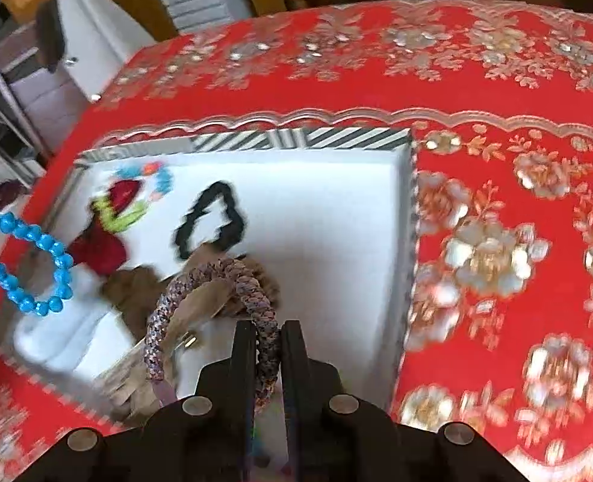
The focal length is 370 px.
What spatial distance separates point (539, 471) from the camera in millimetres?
140

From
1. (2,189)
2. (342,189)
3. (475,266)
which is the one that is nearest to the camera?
(475,266)

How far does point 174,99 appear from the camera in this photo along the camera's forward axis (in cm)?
41.0

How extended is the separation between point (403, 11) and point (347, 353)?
0.424 meters

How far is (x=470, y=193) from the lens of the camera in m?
0.242

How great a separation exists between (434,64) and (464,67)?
3.1cm

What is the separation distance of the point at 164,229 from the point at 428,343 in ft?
0.712

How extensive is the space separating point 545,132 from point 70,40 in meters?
0.927

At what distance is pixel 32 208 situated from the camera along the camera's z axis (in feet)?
1.250

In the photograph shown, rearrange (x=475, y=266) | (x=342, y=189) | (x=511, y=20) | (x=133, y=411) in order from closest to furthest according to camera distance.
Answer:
(x=133, y=411), (x=475, y=266), (x=342, y=189), (x=511, y=20)

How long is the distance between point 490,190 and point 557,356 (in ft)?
0.406

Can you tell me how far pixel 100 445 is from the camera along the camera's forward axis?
59 mm

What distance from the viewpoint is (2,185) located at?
1952mm

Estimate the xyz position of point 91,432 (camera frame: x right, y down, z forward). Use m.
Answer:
(-0.041, 0.040, 0.061)

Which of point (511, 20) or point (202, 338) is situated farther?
point (511, 20)

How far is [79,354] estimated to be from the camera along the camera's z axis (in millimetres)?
239

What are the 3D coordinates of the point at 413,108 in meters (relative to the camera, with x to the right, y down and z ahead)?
(0.104, -0.114, 0.300)

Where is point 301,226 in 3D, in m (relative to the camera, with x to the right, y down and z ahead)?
(0.004, -0.010, 0.258)

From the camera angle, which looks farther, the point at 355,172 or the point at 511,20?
the point at 511,20

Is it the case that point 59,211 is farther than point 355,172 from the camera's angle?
Yes

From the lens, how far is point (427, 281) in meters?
0.218

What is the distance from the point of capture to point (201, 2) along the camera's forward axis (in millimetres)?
890

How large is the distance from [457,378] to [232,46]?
466mm
